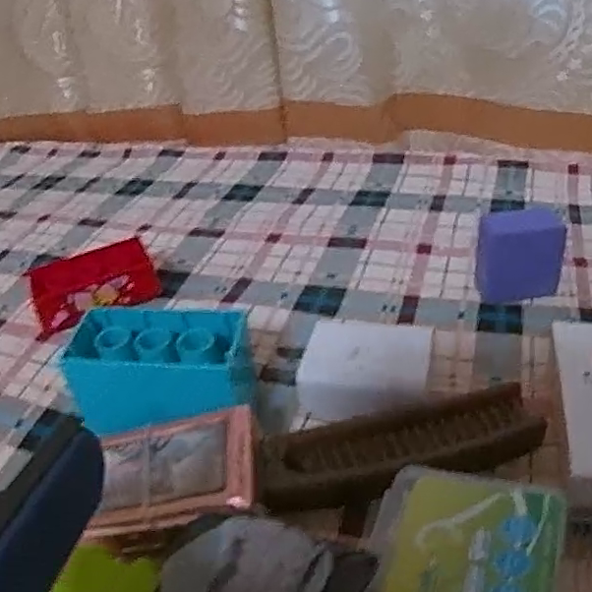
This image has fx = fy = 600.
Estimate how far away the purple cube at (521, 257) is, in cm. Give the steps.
Real span ≈ 4.4 cm
Endpoints: (521, 208), (521, 302)
Span in the image = 302 - 208 = 94 px
Distance from the camera = focal length · real span / span in the image = 600 · 4.4 / 94 = 28.1 cm
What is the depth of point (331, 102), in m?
0.428
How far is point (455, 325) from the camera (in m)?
0.266
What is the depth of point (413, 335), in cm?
22.8
